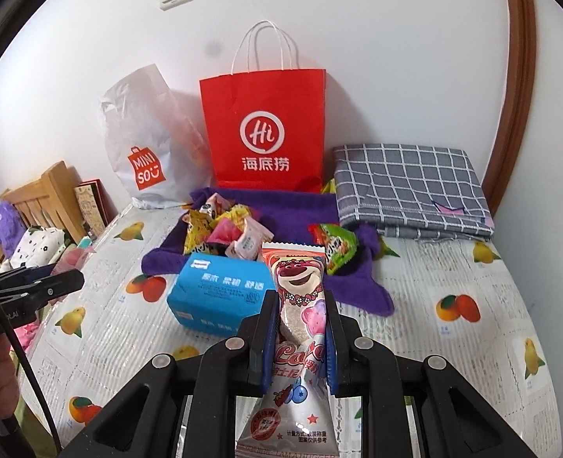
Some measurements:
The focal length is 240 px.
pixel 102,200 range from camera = 745 mm.
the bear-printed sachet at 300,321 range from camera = 101 mm.
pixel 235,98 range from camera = 385 mm.
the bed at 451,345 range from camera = 230 mm.
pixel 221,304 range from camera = 252 mm.
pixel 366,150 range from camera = 497 mm.
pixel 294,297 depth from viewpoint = 110 mm.
